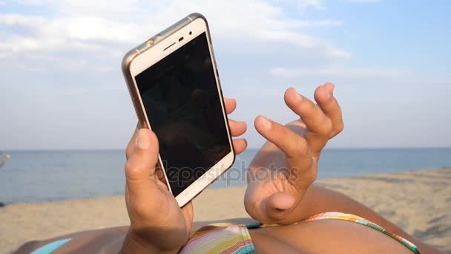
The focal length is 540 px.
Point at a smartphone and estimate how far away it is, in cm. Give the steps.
Pixel: (182, 105)
Endpoints: (168, 28), (199, 191)
Span in pixels = sqrt((199 - 168)^2 + (191 - 28)^2) = 166 px
Physical span ≈ 14.8 cm
Distance = focal length * physical span / span in pixels = 540 * 14.8 / 166 = 48.1 cm
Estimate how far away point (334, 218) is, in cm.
50.4
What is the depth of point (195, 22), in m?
0.488
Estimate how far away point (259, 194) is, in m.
0.509
